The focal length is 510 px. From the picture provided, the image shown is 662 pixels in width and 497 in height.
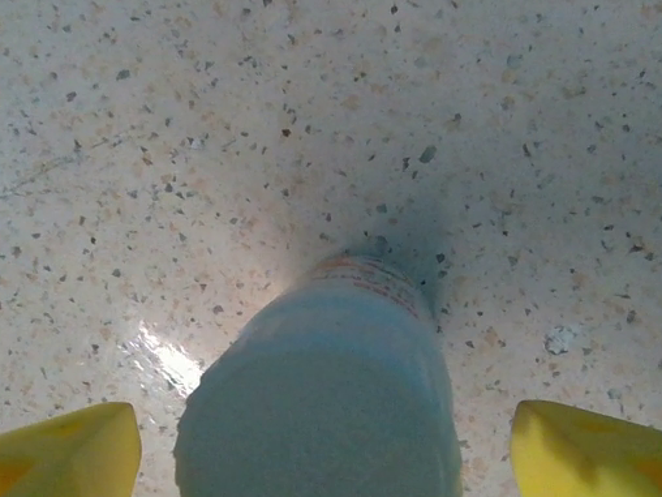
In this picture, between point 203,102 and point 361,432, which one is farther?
point 203,102

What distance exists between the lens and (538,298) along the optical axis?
0.476 ft

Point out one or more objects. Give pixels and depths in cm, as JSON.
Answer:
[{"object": "white cap", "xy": [321, 441], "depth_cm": 6.7}]

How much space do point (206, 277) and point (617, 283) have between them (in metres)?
0.118

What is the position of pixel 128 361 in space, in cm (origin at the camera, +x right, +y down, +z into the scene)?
(-6.5, 3.6, 16.2)

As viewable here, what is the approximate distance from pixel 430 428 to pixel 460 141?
96 millimetres

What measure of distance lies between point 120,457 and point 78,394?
95 mm

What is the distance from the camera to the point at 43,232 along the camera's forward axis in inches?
6.37

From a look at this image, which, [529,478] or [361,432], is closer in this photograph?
[361,432]

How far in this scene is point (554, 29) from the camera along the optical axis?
137 mm

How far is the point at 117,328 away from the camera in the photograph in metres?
0.162

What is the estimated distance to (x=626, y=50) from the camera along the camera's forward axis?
0.445 ft

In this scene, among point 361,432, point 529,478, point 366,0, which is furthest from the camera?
point 366,0

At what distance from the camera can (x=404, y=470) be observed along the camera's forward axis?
6.7 cm

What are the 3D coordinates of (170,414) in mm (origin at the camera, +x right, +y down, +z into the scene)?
(-52, 53, 163)

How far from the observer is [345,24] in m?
0.144

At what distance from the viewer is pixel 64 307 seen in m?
0.163

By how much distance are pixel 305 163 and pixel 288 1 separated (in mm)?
47
